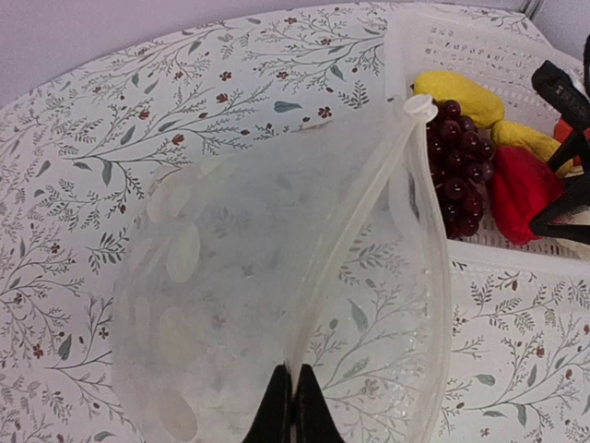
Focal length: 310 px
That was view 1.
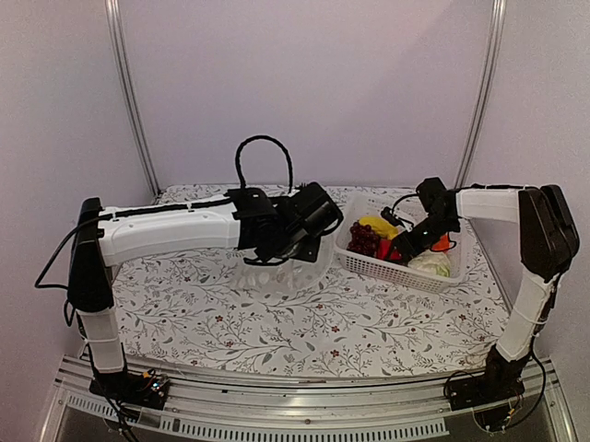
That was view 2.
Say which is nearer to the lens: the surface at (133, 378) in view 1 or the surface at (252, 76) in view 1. the surface at (133, 378) in view 1
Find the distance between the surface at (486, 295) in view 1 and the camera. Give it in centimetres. ~26.1 cm
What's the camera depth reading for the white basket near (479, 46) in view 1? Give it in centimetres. ~26.9 cm
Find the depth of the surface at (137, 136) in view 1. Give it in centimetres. ~34.8 cm
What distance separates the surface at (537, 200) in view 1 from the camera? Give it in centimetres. ~21.7 cm
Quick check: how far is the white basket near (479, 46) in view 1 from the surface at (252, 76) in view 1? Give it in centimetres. ~27.6 cm
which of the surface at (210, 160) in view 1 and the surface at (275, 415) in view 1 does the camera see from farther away the surface at (210, 160) in view 1
